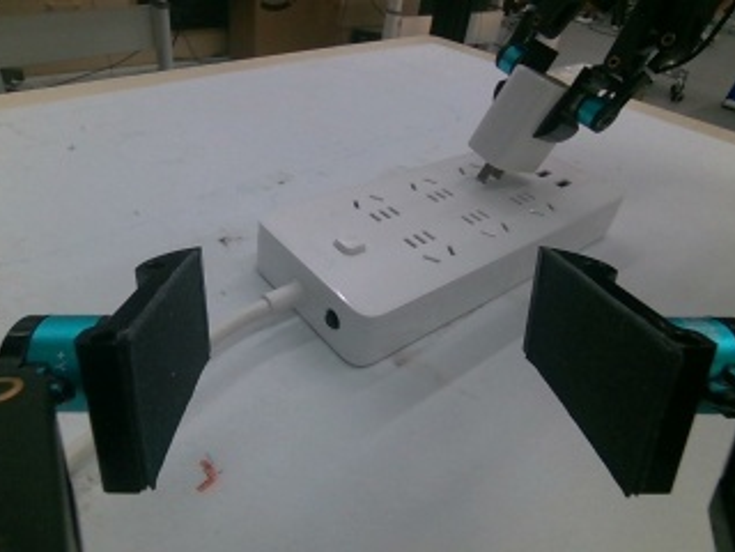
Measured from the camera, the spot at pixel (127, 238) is 26.1 centimeters away.
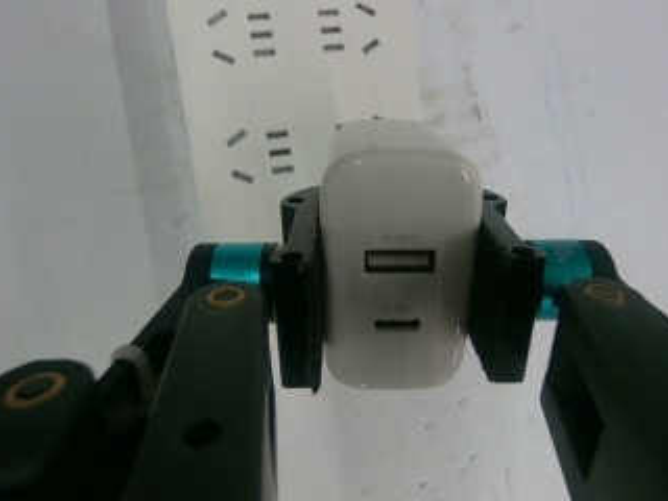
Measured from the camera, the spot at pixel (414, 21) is 20.2 centimeters away.
